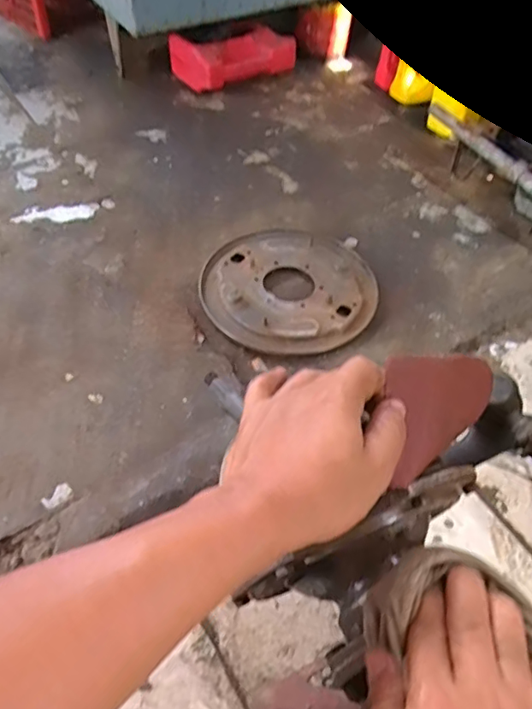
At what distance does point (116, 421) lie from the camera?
2.576ft

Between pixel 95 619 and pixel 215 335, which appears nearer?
pixel 95 619

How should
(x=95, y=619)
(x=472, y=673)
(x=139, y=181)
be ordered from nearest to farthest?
(x=95, y=619) → (x=472, y=673) → (x=139, y=181)

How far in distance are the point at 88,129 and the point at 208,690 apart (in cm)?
105.3

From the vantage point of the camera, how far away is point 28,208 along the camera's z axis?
3.332 feet

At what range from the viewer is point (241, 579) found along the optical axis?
25.9 cm

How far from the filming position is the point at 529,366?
895 mm

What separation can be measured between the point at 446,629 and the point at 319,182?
3.162 ft

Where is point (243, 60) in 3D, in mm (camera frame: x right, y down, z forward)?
(-49, -643, 1207)

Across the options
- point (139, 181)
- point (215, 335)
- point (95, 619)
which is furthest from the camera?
point (139, 181)

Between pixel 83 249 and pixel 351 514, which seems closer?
pixel 351 514

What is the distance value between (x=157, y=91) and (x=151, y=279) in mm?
544

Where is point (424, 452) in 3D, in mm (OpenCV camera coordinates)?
(101, 62, 352)

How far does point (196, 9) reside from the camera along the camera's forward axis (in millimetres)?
1072

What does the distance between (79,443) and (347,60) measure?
112.9 cm

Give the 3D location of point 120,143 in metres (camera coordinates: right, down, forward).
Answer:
(-0.301, -0.437, 1.142)

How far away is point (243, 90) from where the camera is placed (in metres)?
1.247

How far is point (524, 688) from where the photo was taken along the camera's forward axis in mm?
271

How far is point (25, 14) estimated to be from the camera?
124.0 centimetres

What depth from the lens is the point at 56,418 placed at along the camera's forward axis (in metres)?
0.779

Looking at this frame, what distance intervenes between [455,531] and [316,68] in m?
1.099

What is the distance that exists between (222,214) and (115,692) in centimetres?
90.5

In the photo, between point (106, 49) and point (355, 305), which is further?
point (106, 49)
